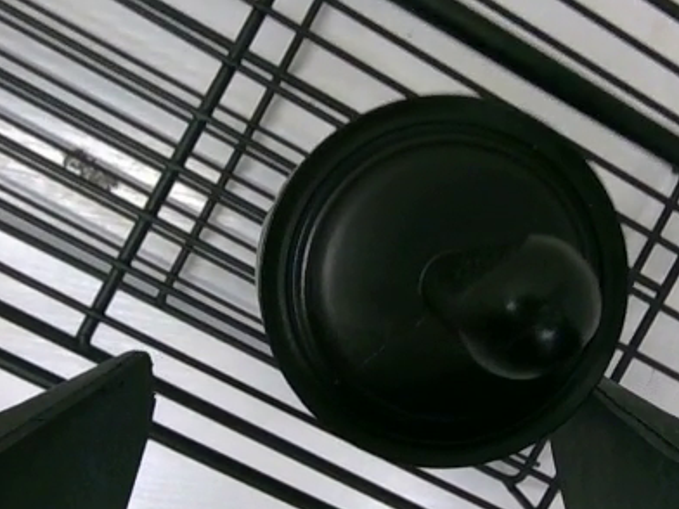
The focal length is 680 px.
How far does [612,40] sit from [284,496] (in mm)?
295

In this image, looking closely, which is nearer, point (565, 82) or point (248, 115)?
point (565, 82)

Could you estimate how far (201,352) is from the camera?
35.4cm

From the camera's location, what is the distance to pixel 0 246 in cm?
34.5

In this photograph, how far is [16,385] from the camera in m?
0.349

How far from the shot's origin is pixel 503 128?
107 millimetres

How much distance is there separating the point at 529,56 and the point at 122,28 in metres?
0.280

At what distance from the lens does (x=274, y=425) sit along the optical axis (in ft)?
1.177

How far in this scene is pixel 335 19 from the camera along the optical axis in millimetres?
348

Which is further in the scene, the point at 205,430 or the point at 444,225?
the point at 205,430

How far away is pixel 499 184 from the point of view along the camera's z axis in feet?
0.352

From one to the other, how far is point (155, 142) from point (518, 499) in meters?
0.265

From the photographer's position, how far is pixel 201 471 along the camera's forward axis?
358 millimetres

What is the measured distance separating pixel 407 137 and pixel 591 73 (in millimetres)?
293

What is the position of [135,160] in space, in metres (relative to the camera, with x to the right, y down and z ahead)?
(-0.101, -0.047, 0.346)

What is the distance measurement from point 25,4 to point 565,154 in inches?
12.37

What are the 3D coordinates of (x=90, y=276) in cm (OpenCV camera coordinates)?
(-12.5, 1.1, 34.7)

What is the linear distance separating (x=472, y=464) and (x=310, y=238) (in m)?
0.046

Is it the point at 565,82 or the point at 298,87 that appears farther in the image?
the point at 298,87

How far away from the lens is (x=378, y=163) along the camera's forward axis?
0.348 ft

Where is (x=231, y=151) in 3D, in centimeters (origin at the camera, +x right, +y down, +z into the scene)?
(-5.4, -5.2, 34.7)
